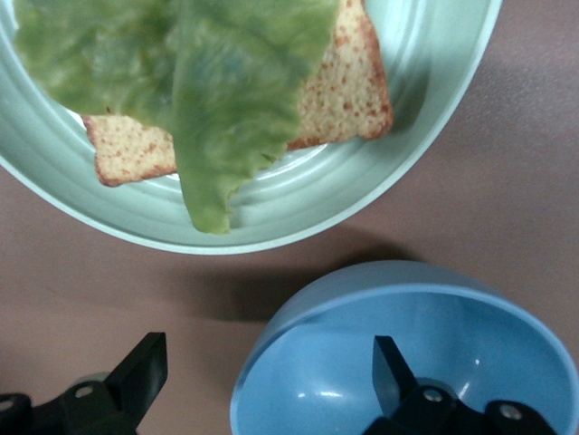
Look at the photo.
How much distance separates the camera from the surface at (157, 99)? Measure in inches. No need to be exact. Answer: 5
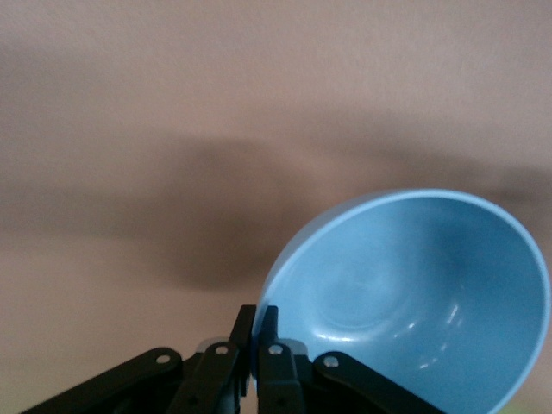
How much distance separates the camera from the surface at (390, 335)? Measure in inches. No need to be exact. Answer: 8
